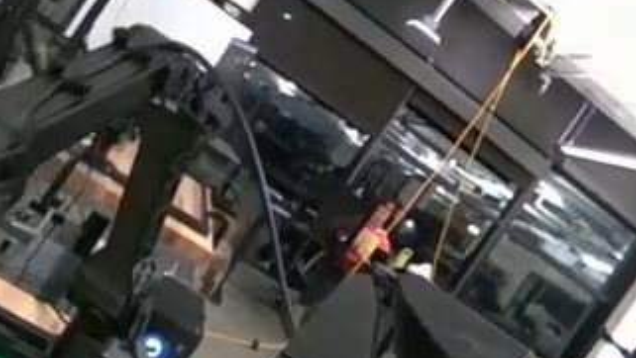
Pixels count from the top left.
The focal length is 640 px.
Query: How far is it from the spot at pixel (462, 129) over to the spot at pixel (549, 325)? (Unit: cm) Leave out the unit.
Result: 153
Query: The spot at pixel (492, 66) from the spot at pixel (454, 6), distance? (Unit: cm) Leave out the unit.
Result: 48
Query: Let me check the distance from the spot at pixel (470, 222) to the spot at pixel (563, 297). (Unit: cm) Leave out the unit.
Result: 88
Query: Depth of the spot at pixel (470, 222) from the viewer? (Unit: cm) Leave out the unit.
Result: 448
Query: What distance is the spot at pixel (462, 129) from the camera at? (Unit: cm) Leave out the unit.
Result: 443
Query: So how far away from us is the spot at pixel (454, 6) in this picture? (Unit: cm) Leave out the unit.
Result: 439
